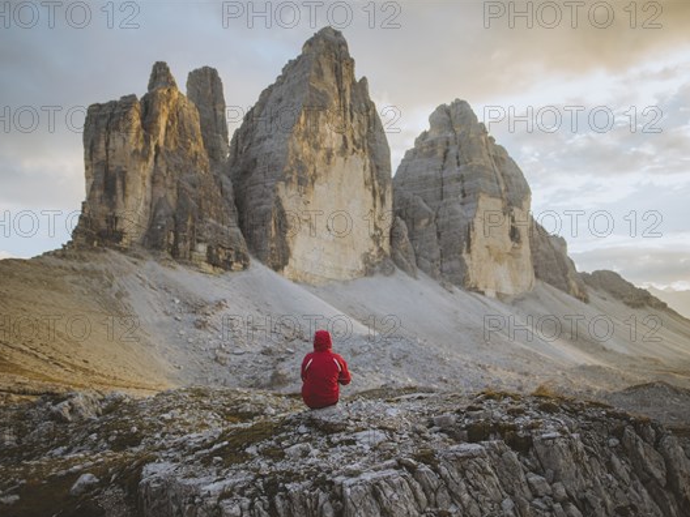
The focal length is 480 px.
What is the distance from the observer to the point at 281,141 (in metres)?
68.3

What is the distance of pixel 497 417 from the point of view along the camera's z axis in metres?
9.96

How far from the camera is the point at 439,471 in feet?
26.6

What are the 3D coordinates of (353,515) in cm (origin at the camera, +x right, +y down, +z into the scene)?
(13, 384, 714)

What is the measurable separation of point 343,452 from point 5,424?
11.9 m

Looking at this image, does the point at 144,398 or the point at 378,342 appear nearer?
the point at 144,398

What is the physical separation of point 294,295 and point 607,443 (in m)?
44.9

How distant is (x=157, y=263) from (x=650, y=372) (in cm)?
6405

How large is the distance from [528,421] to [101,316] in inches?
1387

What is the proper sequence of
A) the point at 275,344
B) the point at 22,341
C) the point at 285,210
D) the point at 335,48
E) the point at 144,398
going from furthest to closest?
the point at 335,48 → the point at 285,210 → the point at 275,344 → the point at 22,341 → the point at 144,398

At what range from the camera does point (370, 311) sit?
63854 mm

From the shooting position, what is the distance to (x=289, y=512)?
24.1 ft

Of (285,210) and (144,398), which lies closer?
(144,398)

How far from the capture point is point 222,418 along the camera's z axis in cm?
1587

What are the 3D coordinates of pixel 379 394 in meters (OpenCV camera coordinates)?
(1.71, 6.73, 23.56)

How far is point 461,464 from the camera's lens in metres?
8.41

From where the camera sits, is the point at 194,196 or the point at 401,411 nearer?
the point at 401,411

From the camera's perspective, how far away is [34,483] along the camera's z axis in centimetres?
909

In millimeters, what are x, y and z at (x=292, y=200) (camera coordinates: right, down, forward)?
(-7359, -8094, 66732)

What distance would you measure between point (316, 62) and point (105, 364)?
189 ft

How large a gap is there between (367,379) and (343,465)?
24025mm

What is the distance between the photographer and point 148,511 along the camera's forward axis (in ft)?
25.7

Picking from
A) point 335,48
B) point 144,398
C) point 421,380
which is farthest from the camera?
point 335,48
